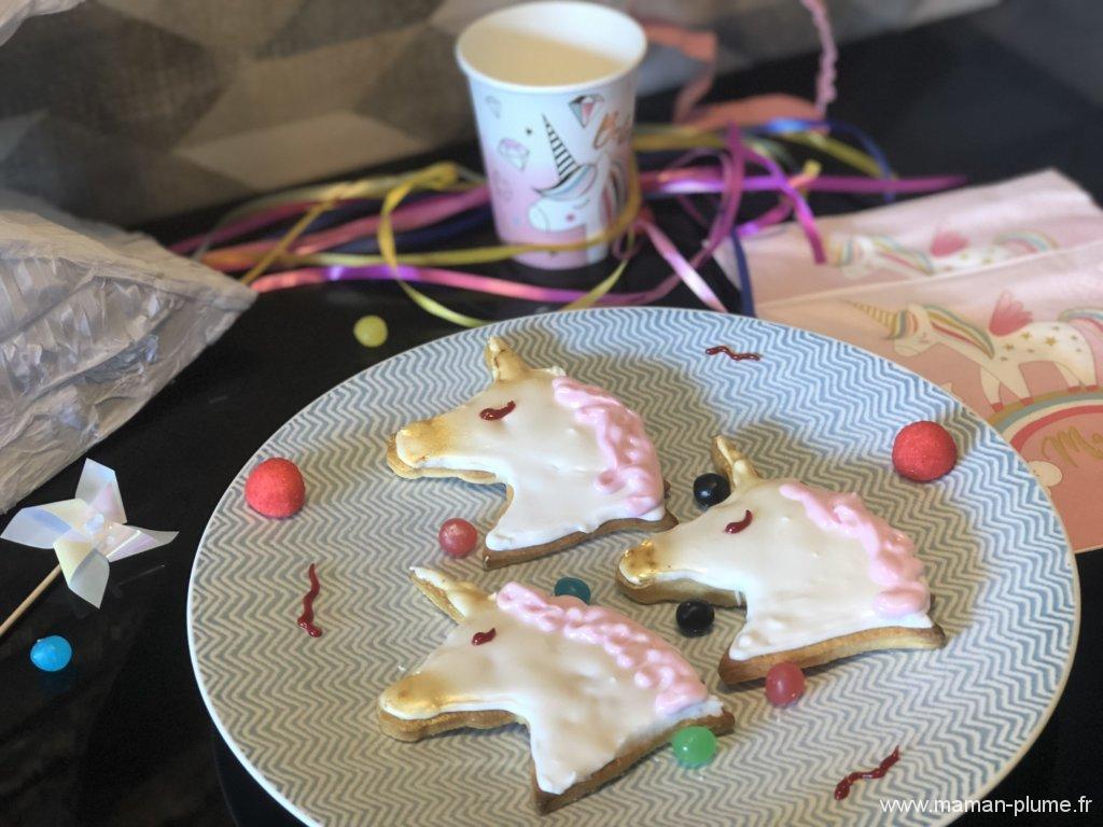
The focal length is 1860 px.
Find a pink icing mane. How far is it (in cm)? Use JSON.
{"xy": [612, 640], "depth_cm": 54.1}
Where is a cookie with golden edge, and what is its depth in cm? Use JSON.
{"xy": [550, 685], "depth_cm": 53.2}
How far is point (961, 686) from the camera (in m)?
0.54
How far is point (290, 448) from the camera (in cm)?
60.3
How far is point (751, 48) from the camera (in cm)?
80.0
